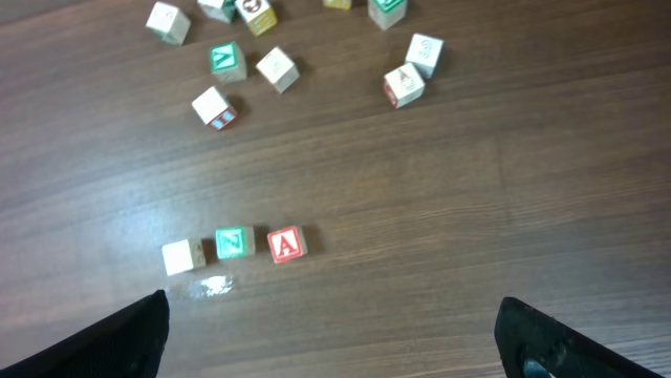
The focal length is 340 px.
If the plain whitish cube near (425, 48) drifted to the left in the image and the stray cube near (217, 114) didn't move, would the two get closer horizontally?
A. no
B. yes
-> B
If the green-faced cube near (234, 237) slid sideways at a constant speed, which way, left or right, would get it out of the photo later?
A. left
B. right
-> B
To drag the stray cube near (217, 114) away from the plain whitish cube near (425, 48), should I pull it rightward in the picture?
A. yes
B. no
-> B
